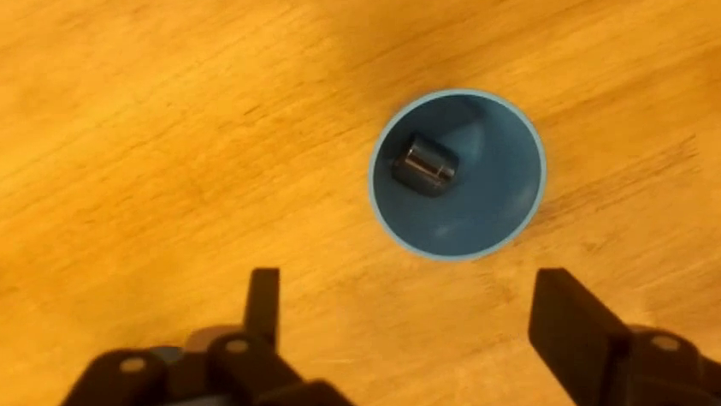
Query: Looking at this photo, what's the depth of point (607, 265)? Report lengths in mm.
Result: 389
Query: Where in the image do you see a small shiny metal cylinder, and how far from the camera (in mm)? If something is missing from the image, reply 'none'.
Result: (425, 165), 340 mm
